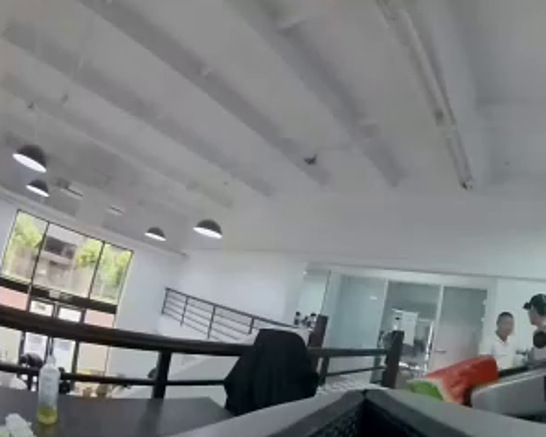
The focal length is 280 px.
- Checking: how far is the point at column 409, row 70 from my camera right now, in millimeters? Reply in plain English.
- Relative to the camera, the point at column 409, row 70 sits at a depth of 2078 mm.
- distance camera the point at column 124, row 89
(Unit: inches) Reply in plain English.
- Relative to the camera, the point at column 124, row 89 sits at a depth of 166.3 in.
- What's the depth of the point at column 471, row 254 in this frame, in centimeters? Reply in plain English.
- The point at column 471, row 254 appears at a camera distance of 284.2 cm.
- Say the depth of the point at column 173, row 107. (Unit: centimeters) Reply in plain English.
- From where the picture was taken, the point at column 173, row 107 is about 435.7 cm away.
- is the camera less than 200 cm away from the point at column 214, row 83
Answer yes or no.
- no
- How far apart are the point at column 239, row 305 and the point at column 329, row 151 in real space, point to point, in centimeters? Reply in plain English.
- The point at column 329, row 151 lies at a distance from the point at column 239, row 305 of about 362.4 cm.
